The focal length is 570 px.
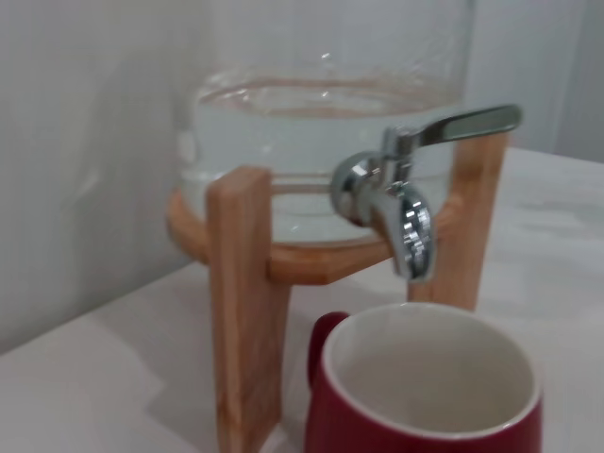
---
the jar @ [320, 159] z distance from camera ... 9.8 in.
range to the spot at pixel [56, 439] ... 11.6 in.
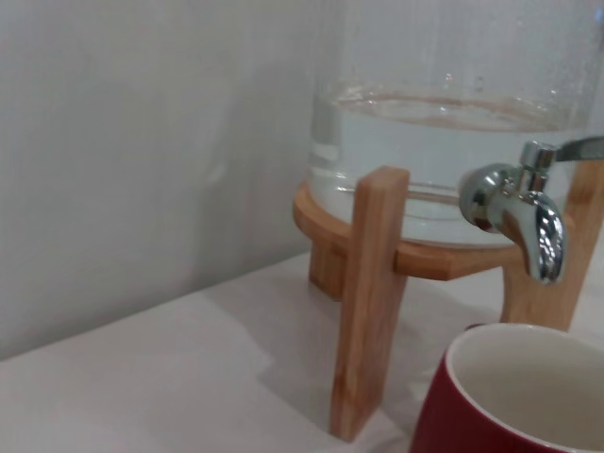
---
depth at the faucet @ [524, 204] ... 9.8 in.
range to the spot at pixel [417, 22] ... 11.2 in.
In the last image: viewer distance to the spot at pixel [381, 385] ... 12.6 in.
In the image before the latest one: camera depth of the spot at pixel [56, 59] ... 13.5 in.
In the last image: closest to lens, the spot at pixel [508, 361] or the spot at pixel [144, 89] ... The spot at pixel [508, 361].
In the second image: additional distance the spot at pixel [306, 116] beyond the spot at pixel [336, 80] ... 5.9 in.
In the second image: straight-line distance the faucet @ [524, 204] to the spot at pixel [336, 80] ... 4.7 in.
